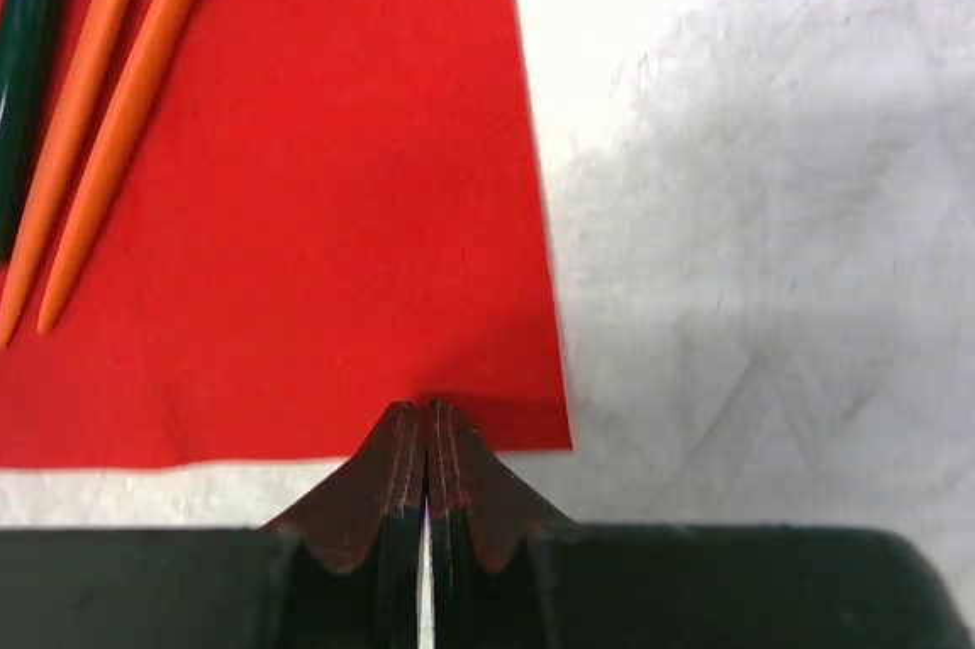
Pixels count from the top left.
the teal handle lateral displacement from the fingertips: Left by 10.4 centimeters.
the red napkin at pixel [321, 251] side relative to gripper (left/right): Left.
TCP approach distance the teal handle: 5.7 centimeters.
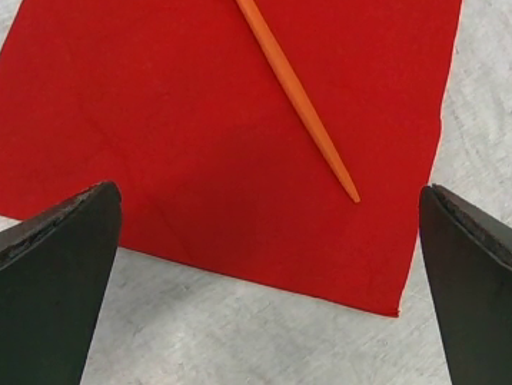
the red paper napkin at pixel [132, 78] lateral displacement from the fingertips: Left by 6.2 centimeters.
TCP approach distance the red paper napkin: 8.4 centimeters.
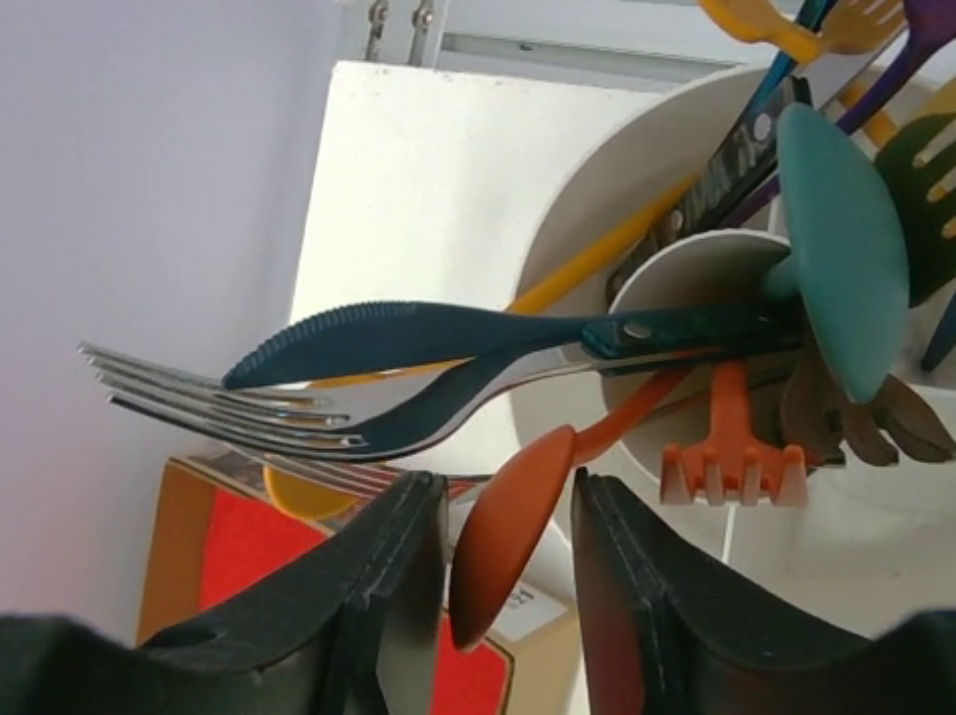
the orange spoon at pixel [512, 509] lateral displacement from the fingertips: Right by 0.3 centimeters.
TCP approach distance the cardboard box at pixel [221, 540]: 12.0 centimeters.
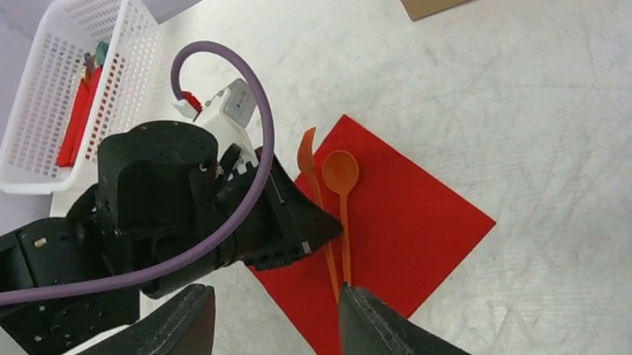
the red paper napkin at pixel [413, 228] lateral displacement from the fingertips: Right by 13.0 centimeters.
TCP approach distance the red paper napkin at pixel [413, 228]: 19.3 centimeters.
